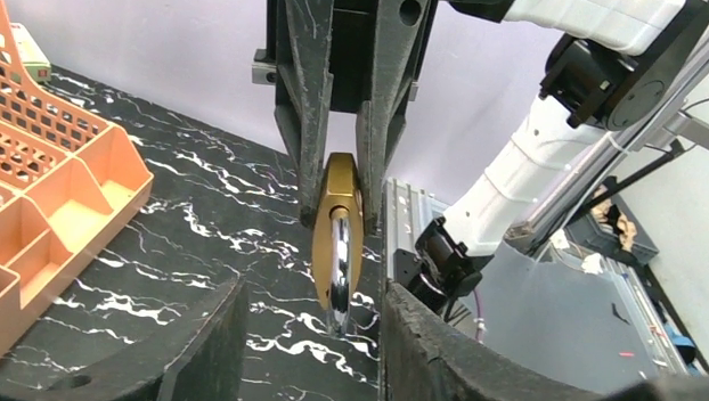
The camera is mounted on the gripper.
Question: Estimate the distance between the camera and the brass padlock at (339, 207). [centimeters]
Answer: In camera coordinates, the brass padlock at (339, 207) has a depth of 16.4 centimeters.

Question: From where this photo was taken, how far away is the surface at (308, 239) (centimeters)?
Answer: The surface at (308, 239) lies at roughly 71.4 centimeters from the camera.

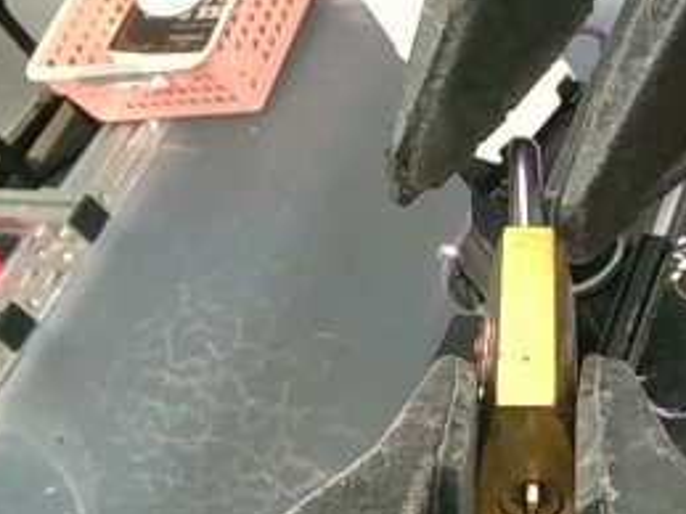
Question: Estimate the distance between the camera and the brass padlock at (528, 396). [centimeters]
Answer: In camera coordinates, the brass padlock at (528, 396) has a depth of 12.7 centimeters.

Question: From where this photo was taken, how far away is the surface at (94, 282) (centimeters)?
Answer: The surface at (94, 282) lies at roughly 97.0 centimeters from the camera.

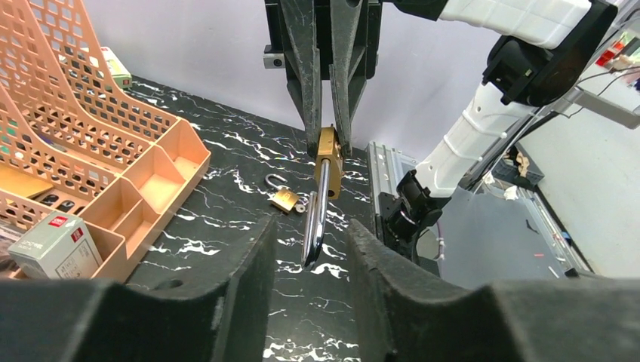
Question: Estimate the distance between the camera and the padlock at (330, 151). [centimeters]
Answer: In camera coordinates, the padlock at (330, 151) has a depth of 16.0 centimeters.

Question: From where this photo was taken, how far away is the surface at (35, 115) (centimeters)?
Answer: The surface at (35, 115) lies at roughly 51.7 centimeters from the camera.

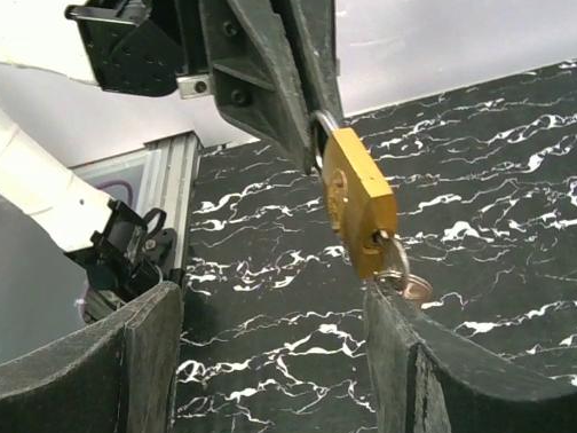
Question: Estimate the distance between the camera and the surface at (254, 265). [centimeters]
Answer: In camera coordinates, the surface at (254, 265) has a depth of 64.5 centimeters.

Question: From where this photo was taken, how far away is the surface at (242, 39) (centimeters)?
Answer: The surface at (242, 39) lies at roughly 21.7 centimeters from the camera.

